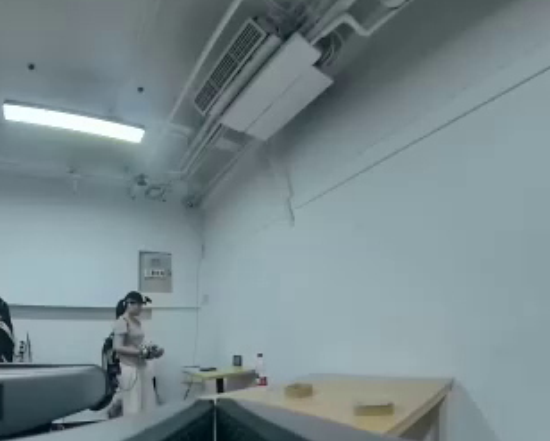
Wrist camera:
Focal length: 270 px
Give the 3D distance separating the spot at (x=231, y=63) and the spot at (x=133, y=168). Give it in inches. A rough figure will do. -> 80 in.
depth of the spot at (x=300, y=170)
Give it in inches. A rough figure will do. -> 102 in.
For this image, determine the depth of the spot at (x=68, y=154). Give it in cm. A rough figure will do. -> 266 cm.
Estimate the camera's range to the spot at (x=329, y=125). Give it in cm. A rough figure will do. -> 240 cm.
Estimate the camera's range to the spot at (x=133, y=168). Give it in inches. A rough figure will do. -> 125 in.
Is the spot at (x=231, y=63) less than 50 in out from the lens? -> No.
